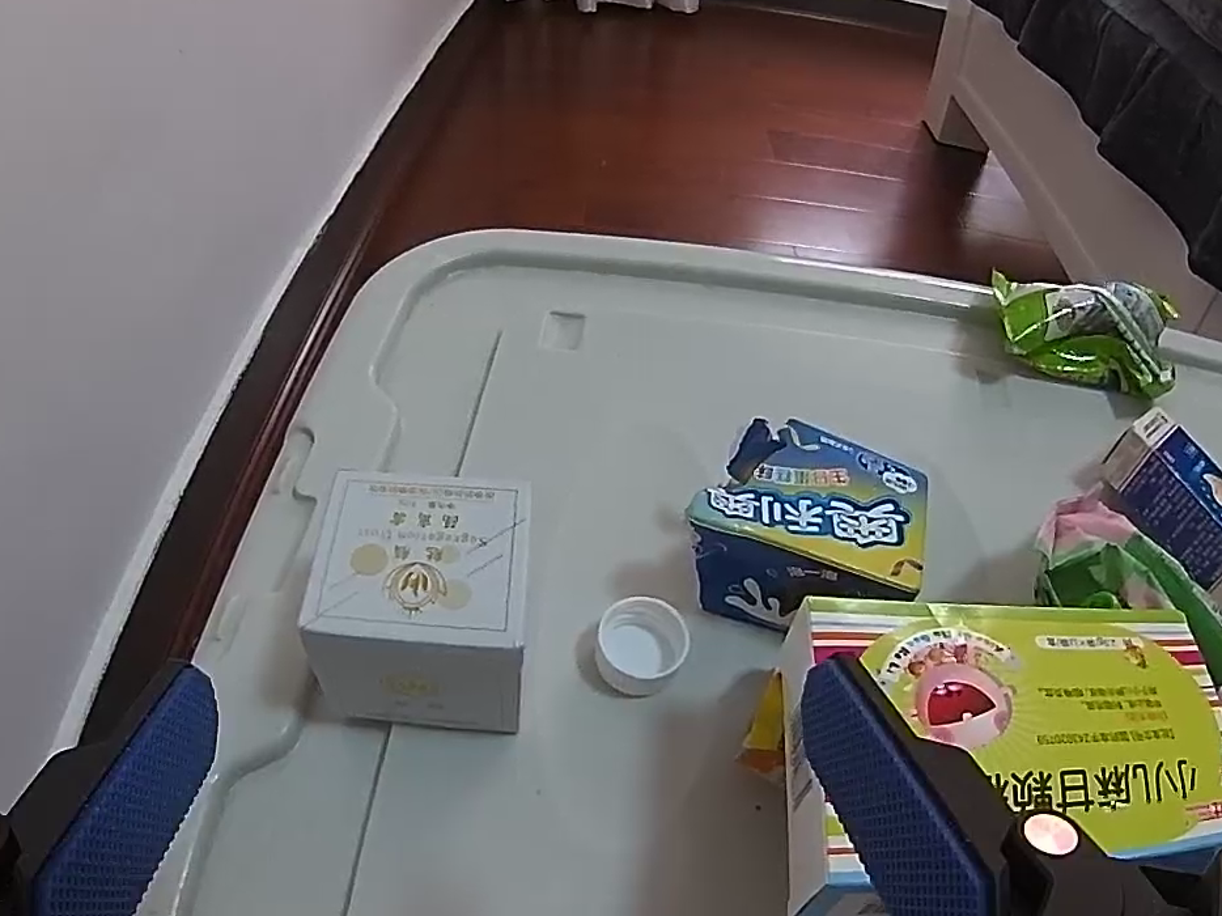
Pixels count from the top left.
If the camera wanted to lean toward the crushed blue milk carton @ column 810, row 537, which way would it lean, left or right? Right.
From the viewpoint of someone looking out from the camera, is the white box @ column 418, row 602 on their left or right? Left.
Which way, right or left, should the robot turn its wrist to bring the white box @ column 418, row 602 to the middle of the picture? Left.
